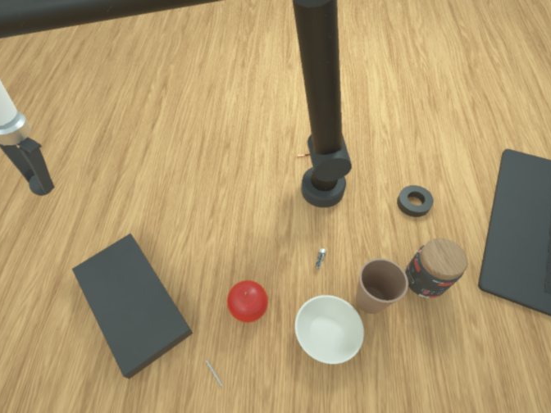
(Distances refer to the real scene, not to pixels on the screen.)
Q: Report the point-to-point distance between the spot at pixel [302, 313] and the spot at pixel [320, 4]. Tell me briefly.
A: Somewhere around 0.445 metres.
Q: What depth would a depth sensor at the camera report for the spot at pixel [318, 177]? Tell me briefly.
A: 0.673 metres from the camera.
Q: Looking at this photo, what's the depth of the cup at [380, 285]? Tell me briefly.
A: The cup at [380, 285] sits about 0.650 metres away.
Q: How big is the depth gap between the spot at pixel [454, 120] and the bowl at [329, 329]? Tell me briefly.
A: Just about 0.251 metres.
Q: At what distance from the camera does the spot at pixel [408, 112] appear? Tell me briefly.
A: Around 0.891 metres.
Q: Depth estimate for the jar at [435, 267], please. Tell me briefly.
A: About 0.586 metres from the camera.
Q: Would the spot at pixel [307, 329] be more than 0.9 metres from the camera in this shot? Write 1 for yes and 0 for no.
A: 0
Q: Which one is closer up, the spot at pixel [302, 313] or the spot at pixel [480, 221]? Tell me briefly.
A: Should be the spot at pixel [302, 313].
